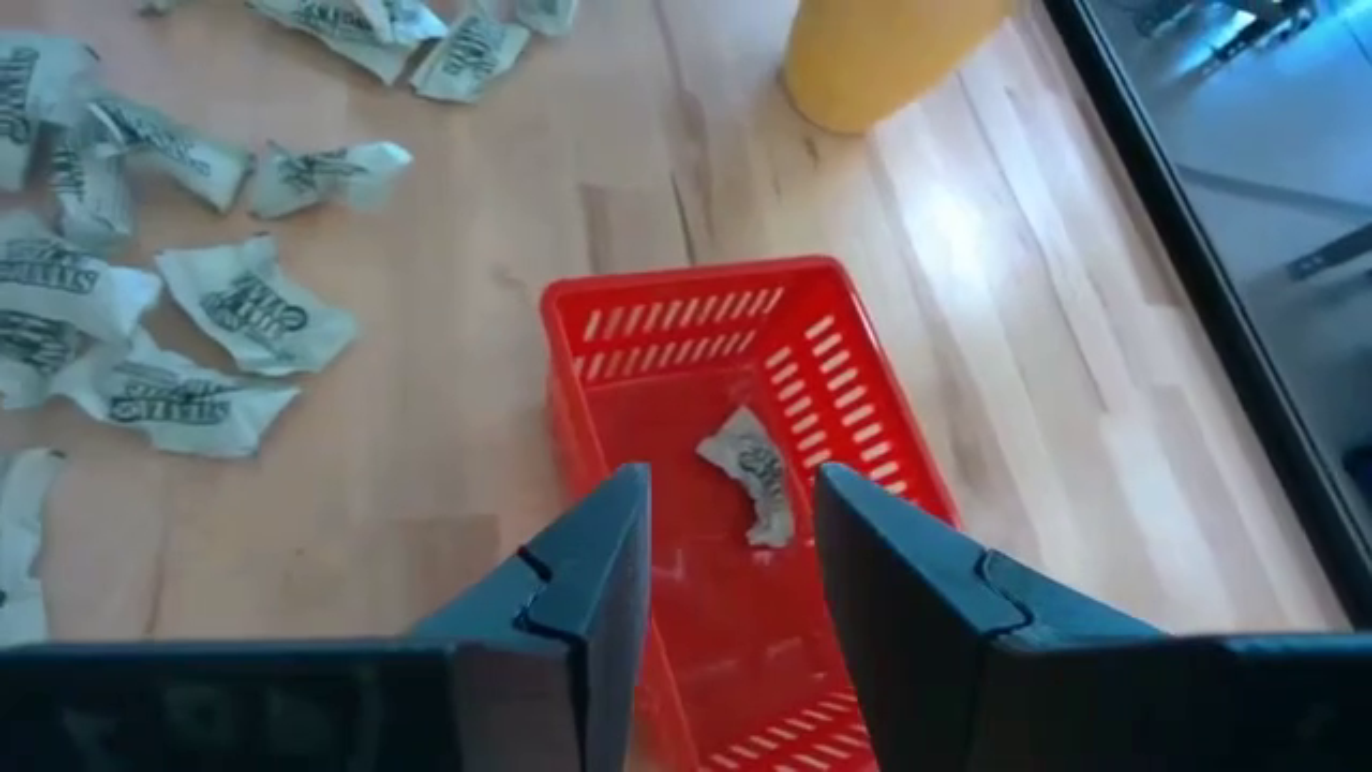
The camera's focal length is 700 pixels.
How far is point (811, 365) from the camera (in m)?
0.26
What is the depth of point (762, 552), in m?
0.25
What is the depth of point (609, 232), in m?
0.28
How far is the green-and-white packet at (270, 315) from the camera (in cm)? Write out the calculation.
Real size: about 5.2 cm
Edge pixels: (204, 249), (322, 367)
Apparent size = sqrt((322 - 204)^2 + (367 - 249)^2) = 167 px
Depth = focal length * real size / apparent size = 700 * 5.2 / 167 = 21.8 cm
